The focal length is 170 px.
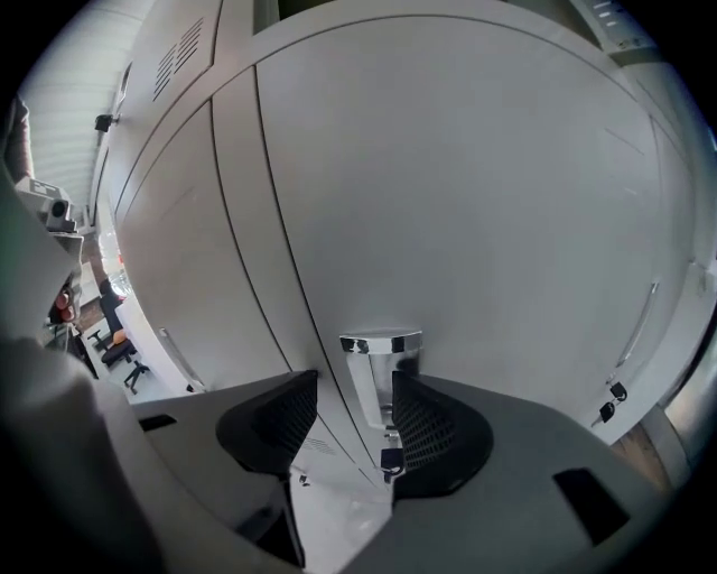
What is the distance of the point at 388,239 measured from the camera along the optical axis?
6.6cm

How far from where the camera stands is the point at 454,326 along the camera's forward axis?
7.6 centimetres

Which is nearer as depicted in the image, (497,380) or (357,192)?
(357,192)

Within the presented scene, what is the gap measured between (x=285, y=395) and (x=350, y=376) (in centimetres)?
5.0

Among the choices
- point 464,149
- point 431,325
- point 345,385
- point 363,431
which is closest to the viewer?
point 464,149

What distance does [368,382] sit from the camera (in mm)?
106

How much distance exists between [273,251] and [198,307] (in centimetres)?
9.5

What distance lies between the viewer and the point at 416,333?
0.263ft

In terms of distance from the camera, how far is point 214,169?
6.2 cm

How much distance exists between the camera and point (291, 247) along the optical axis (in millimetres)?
74

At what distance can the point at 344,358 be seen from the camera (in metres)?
0.099

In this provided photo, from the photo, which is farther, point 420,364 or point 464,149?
point 420,364

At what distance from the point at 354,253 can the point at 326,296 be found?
25 millimetres

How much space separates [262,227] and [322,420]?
0.173m

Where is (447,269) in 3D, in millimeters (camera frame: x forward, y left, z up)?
(67, -39, 7)

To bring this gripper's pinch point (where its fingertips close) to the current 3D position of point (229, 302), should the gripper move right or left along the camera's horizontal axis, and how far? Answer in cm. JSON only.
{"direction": "left", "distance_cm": 7.5}

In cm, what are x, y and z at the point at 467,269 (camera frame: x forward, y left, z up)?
(6.5, -4.8, 0.7)

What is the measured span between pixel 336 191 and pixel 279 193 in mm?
26

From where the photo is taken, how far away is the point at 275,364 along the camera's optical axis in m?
0.111

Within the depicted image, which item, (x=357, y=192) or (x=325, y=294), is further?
(x=325, y=294)

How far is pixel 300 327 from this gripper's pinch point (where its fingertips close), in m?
0.041

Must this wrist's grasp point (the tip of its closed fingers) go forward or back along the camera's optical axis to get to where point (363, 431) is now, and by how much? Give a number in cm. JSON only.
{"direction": "forward", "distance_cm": 2.9}

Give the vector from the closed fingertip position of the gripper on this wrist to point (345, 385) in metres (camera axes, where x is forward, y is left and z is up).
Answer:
(0.006, 0.001, -0.018)

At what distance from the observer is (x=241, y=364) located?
121mm

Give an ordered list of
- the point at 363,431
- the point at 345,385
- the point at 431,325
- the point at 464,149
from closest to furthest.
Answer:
the point at 464,149 → the point at 431,325 → the point at 345,385 → the point at 363,431

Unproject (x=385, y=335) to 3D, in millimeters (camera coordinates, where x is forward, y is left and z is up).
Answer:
(83, -15, -25)
